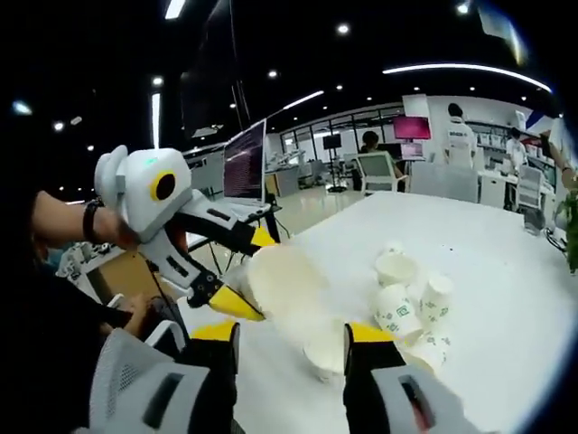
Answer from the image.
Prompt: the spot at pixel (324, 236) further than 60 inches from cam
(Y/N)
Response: N

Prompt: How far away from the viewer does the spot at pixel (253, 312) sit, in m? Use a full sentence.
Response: Along the camera's viewing axis, the spot at pixel (253, 312) is 0.149 meters out.

